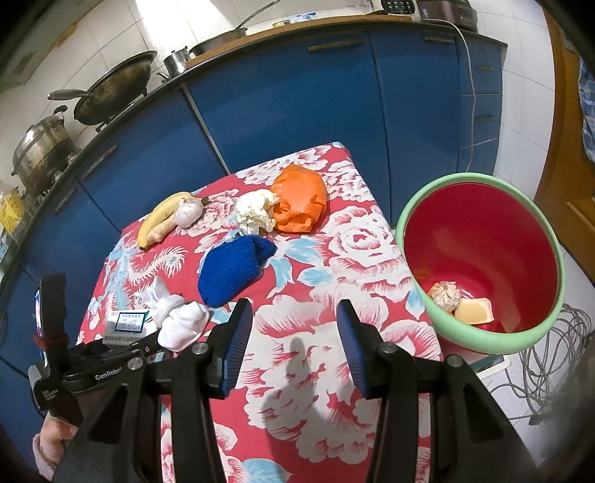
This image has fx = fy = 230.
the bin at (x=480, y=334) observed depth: 13 cm
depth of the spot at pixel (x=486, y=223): 27 cm
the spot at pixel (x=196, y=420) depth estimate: 4 cm
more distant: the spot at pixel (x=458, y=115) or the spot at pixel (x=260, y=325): the spot at pixel (x=458, y=115)
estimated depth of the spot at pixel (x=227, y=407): 15 cm
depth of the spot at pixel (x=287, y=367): 17 cm
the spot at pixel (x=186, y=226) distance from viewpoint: 35 cm
